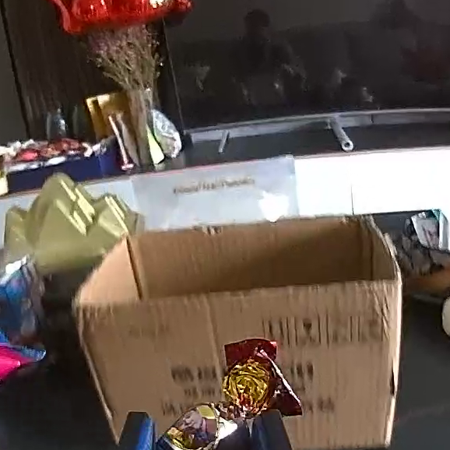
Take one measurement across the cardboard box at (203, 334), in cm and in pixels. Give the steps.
Actual size ≈ 22.8 cm
Endpoints: (79, 334), (399, 334)
Size in the image = 399 - 79 = 320 px
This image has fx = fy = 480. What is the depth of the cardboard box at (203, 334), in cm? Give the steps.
Depth = focal length × actual size / size in the image = 480 × 22.8 / 320 = 34.2 cm
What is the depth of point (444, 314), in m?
0.47
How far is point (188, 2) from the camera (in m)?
1.44
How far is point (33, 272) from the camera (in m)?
0.51
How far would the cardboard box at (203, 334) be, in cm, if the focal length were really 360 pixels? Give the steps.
Depth = focal length × actual size / size in the image = 360 × 22.8 / 320 = 25.6 cm
